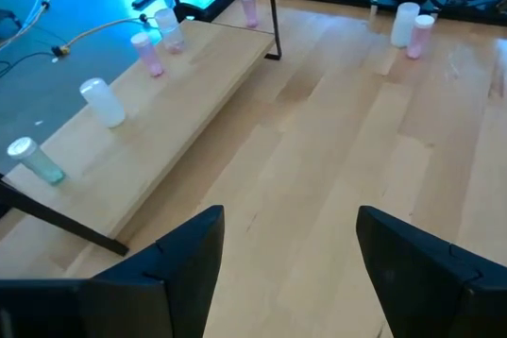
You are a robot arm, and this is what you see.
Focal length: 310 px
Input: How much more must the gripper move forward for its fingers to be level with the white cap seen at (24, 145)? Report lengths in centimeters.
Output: Still 23cm.
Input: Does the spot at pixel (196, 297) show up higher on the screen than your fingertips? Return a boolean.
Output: False.
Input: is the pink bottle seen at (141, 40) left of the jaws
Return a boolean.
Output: True
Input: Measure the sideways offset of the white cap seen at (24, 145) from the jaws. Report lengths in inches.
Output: Approximately 11in to the left.
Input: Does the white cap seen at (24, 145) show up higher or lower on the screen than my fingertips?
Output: The white cap seen at (24, 145) is higher in the camera image.
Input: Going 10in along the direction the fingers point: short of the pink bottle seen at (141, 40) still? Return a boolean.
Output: True
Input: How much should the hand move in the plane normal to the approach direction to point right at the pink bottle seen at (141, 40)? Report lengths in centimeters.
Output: Go 19cm to the left and 8cm up.
